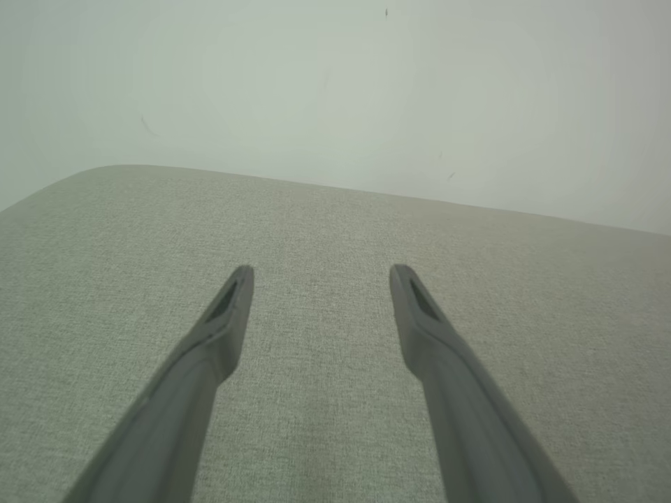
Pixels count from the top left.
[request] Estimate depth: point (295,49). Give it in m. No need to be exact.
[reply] 0.57m.
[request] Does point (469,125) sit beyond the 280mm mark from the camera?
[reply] Yes
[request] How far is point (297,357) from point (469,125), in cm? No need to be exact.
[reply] About 58cm, straight-line.
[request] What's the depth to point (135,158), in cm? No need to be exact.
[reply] Approximately 64cm.
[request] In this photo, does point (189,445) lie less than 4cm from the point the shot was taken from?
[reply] No
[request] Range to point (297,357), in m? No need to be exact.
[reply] About 0.22m from the camera.
